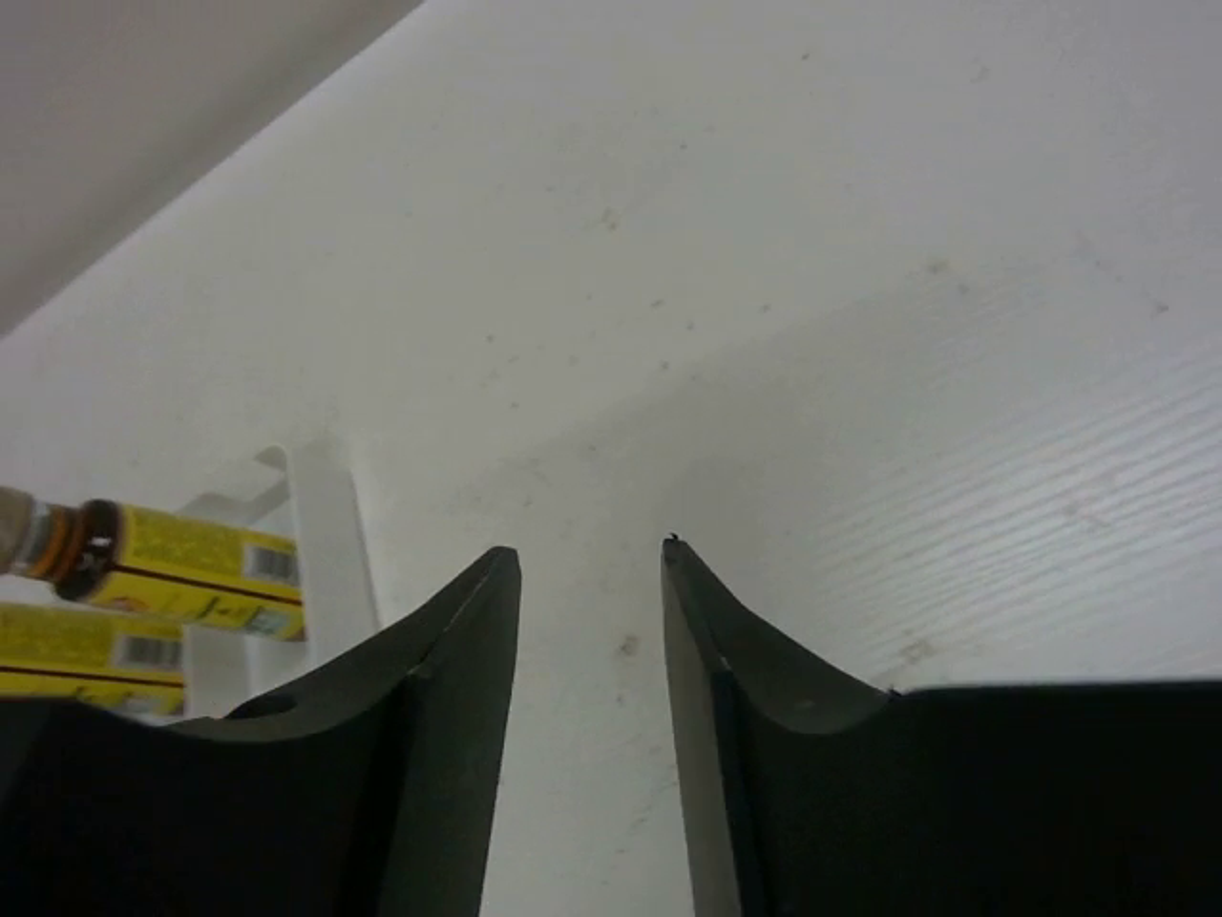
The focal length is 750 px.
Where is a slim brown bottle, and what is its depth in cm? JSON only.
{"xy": [107, 554], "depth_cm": 25.5}
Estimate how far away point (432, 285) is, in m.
0.383
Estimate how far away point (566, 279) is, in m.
0.340
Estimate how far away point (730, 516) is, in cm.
26.8
